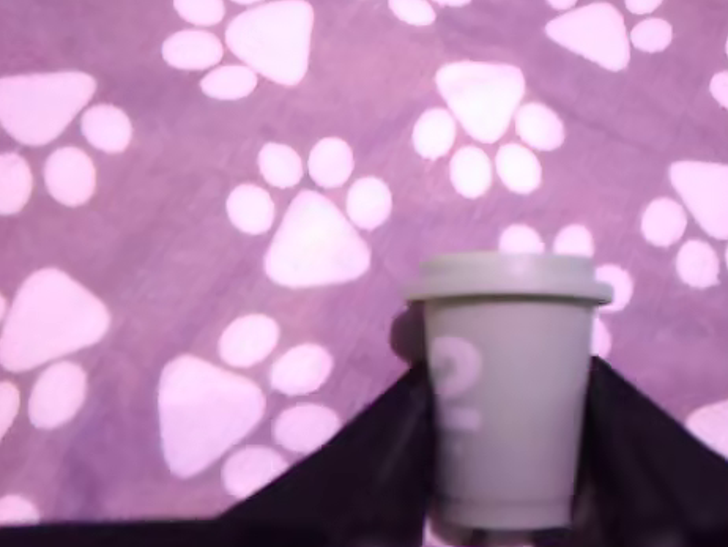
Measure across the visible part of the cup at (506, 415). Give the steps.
Real size ≈ 4.2 cm
Edges: (503, 528), (511, 254)
Apparent size = sqrt((511 - 503)^2 + (528 - 254)^2) = 274 px
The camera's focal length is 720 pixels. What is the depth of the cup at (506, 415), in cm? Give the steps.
Depth = focal length * real size / apparent size = 720 * 4.2 / 274 = 11.0 cm
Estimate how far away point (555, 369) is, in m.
0.112
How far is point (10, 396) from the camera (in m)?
0.124
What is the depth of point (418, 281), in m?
0.115
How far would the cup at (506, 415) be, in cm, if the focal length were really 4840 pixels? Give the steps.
Depth = focal length * real size / apparent size = 4840 * 4.2 / 274 = 74.2 cm
